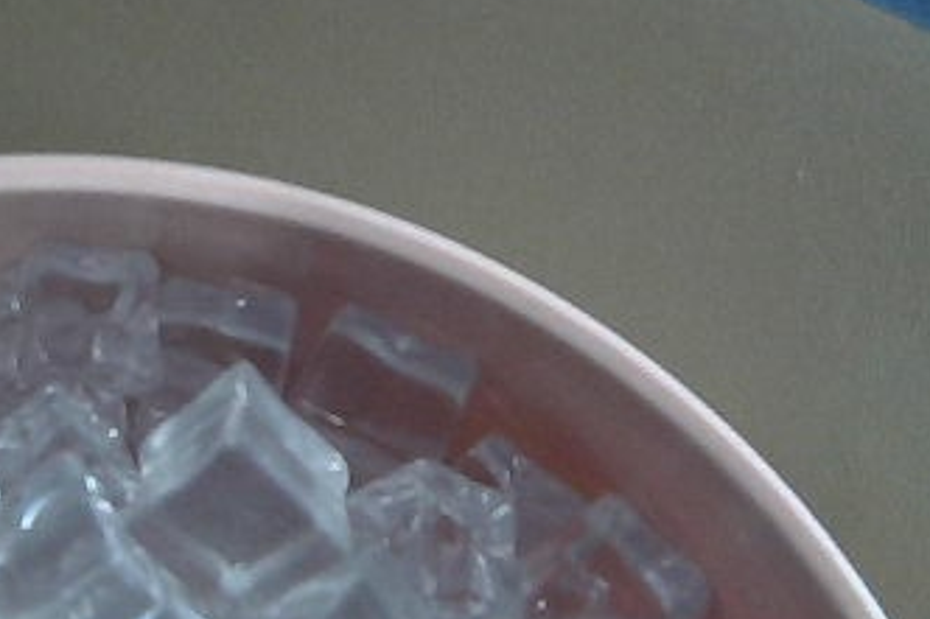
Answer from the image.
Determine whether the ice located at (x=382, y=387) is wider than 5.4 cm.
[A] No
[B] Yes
A

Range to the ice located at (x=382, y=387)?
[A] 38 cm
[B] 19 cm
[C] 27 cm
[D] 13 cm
B

